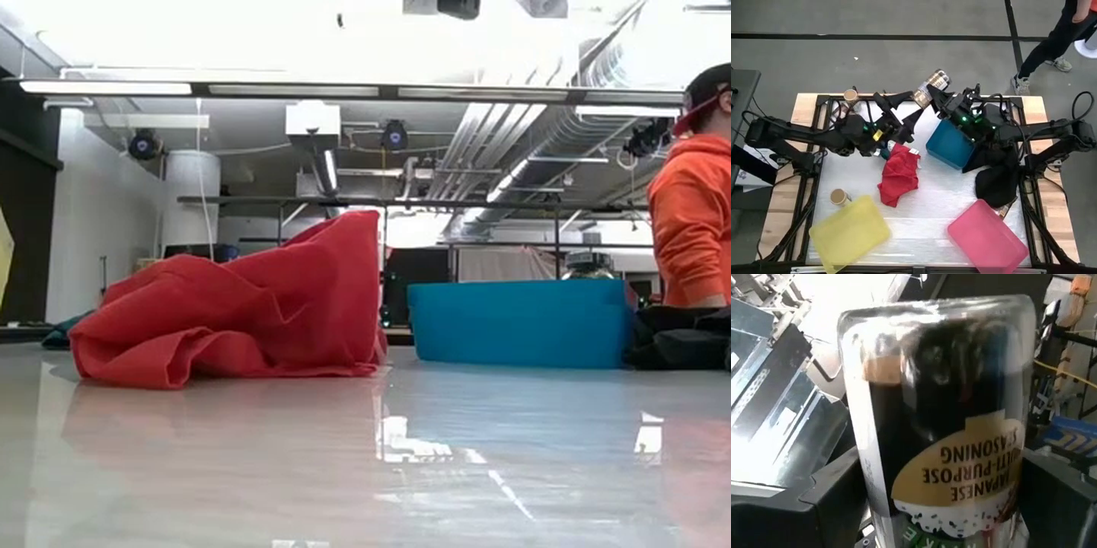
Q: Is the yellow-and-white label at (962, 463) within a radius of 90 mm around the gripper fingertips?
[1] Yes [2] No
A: 1
